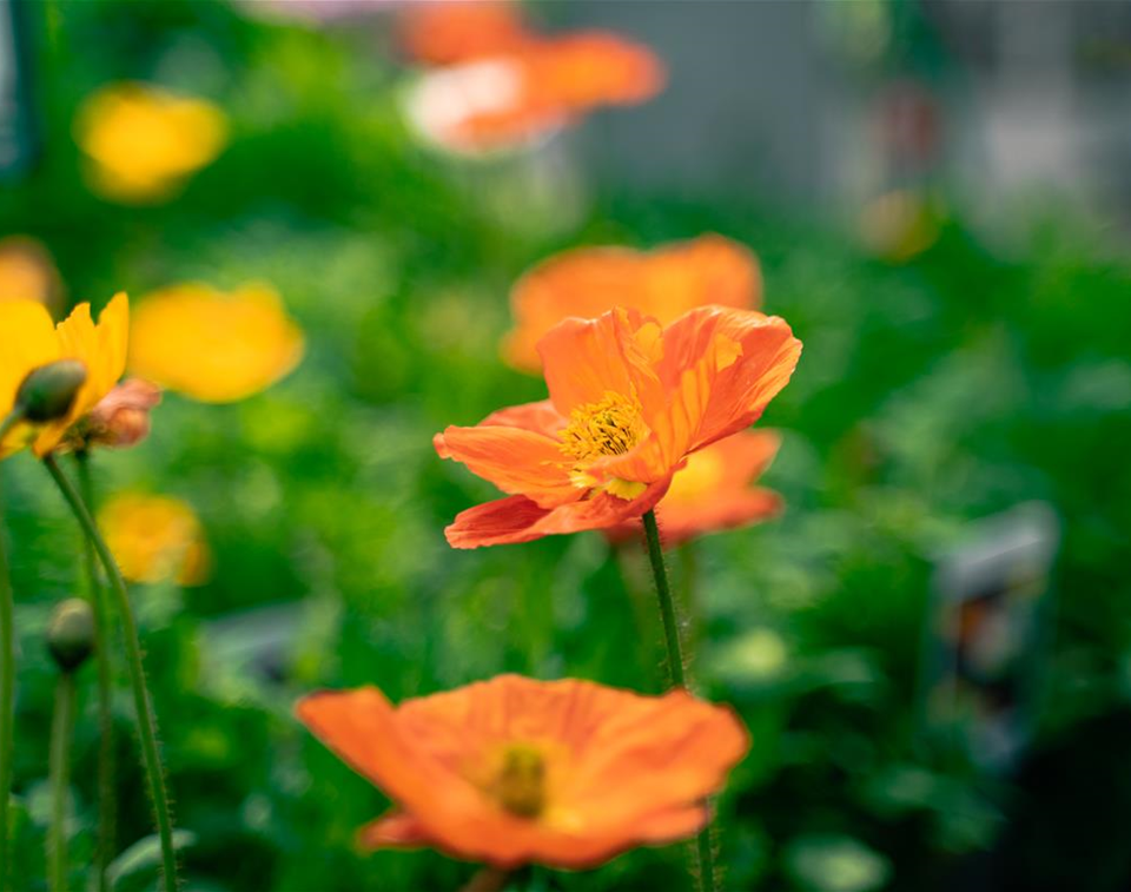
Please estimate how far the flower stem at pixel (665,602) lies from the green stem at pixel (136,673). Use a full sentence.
The Euclidean distance from the flower stem at pixel (665,602) to the green stem at pixel (136,673) measures 9.6 centimetres.

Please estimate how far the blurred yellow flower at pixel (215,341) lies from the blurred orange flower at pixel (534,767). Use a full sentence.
The Euclidean distance from the blurred yellow flower at pixel (215,341) to the blurred orange flower at pixel (534,767) measures 48.8 centimetres.

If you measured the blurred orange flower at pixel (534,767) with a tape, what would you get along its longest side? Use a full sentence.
In the real world, the longest dimension of the blurred orange flower at pixel (534,767) is about 7.0 centimetres.

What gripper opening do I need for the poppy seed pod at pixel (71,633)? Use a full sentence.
Width-wise, the poppy seed pod at pixel (71,633) comes in at 0.9 centimetres.

